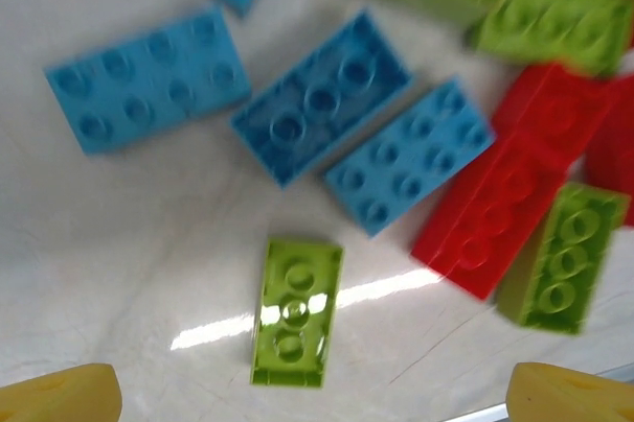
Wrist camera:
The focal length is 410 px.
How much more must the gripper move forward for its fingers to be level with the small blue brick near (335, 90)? 9 centimeters.
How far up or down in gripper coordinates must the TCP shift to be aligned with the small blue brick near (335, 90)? 5 centimeters up.
